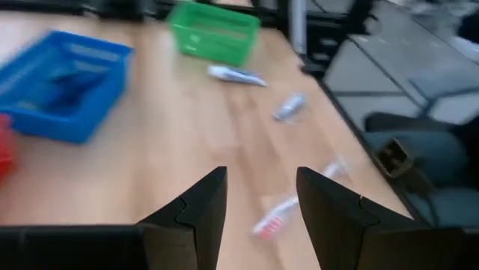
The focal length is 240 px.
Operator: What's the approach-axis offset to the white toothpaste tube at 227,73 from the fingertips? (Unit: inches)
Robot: Approx. 12.8 in
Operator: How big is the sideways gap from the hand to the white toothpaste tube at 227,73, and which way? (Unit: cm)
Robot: Left by 3.6 cm
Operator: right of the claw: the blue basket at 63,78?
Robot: No
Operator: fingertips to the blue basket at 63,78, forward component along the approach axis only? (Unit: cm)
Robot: Approx. 23.9 cm
